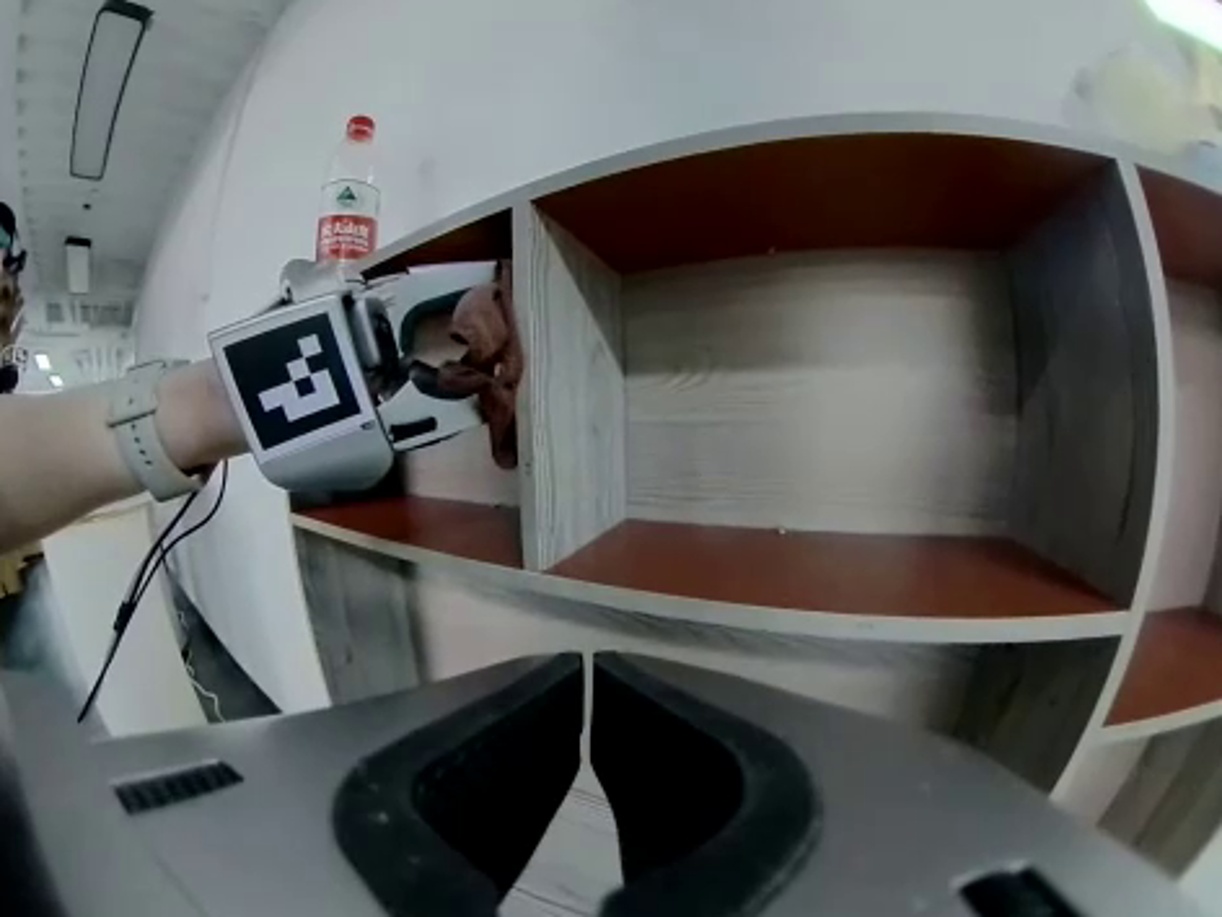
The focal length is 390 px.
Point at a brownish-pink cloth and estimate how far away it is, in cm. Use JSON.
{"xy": [485, 327], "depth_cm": 18.3}
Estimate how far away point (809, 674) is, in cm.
26.3
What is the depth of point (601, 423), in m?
0.276
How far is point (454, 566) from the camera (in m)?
0.235
